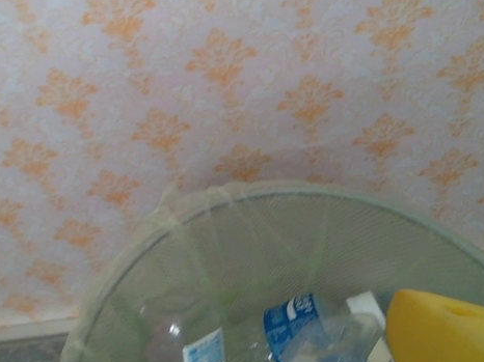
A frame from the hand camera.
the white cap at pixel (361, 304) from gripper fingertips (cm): 27.8
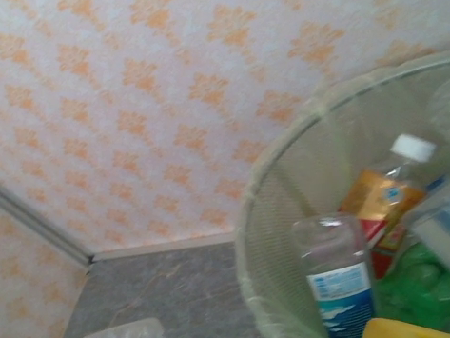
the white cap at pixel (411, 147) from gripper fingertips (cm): 31.7
